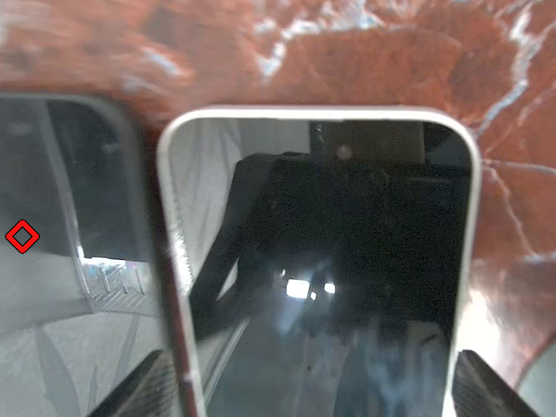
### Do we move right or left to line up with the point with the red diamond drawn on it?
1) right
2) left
2

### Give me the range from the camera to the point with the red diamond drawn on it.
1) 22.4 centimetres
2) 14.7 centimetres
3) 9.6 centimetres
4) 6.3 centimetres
3

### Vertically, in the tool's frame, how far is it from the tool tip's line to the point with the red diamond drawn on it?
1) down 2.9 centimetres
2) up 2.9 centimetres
2

